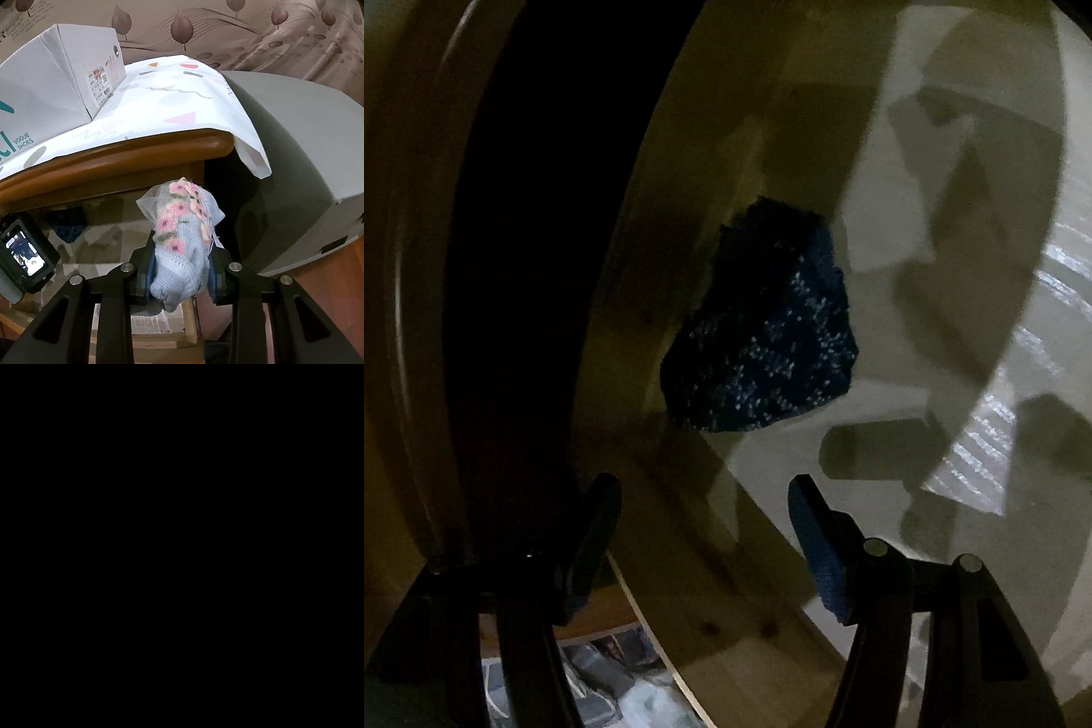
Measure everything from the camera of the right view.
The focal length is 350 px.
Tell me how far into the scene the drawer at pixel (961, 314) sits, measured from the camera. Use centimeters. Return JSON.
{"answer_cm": 9.3}

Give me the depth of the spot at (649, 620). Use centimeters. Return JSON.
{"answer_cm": 10.0}

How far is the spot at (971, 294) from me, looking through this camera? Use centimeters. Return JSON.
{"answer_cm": 8.9}

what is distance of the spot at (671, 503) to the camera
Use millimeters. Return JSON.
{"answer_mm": 166}

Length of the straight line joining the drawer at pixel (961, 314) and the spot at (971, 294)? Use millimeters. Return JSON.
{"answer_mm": 8}

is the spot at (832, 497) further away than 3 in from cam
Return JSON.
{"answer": true}

